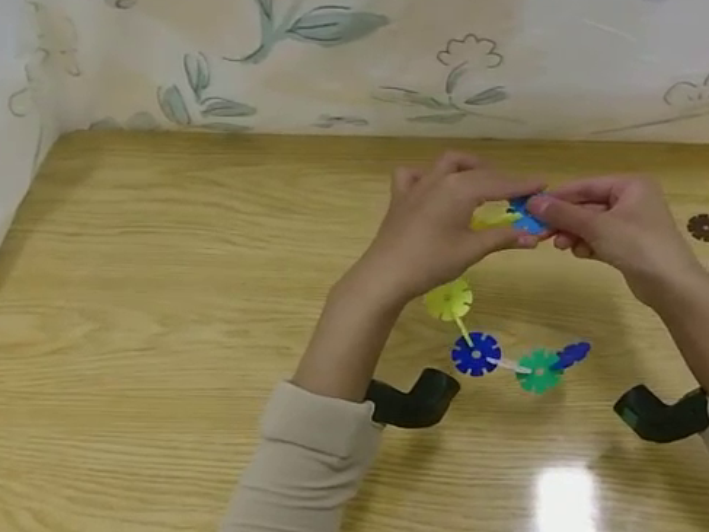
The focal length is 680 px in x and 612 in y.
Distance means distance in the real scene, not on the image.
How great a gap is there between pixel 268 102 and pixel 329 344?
0.314 m

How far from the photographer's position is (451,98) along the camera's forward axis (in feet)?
1.807

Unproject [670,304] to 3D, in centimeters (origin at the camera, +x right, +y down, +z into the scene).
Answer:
(18.3, 2.5, 37.2)

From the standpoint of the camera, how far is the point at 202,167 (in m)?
0.715

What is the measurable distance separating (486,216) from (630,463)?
0.232 meters

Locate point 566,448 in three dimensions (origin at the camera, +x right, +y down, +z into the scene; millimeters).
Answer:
(157, 152, 492)

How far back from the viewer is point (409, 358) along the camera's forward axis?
0.548m

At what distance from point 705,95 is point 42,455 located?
0.593 meters

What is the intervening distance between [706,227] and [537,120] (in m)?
0.188

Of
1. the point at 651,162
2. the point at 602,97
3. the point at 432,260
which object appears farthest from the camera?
the point at 651,162

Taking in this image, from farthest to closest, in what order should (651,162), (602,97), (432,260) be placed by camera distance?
(651,162)
(602,97)
(432,260)

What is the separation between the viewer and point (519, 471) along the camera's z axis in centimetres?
48.7

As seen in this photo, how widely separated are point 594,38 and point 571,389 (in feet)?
0.959

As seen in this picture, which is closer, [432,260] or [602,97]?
[432,260]

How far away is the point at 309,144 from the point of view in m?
0.717

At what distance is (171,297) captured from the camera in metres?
0.622

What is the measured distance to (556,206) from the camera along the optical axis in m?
0.421

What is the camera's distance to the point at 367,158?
2.318ft

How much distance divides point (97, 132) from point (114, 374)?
12.10 inches

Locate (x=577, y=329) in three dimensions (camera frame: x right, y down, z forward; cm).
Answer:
(18.3, 5.8, 54.2)

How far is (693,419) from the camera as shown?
1.286 ft
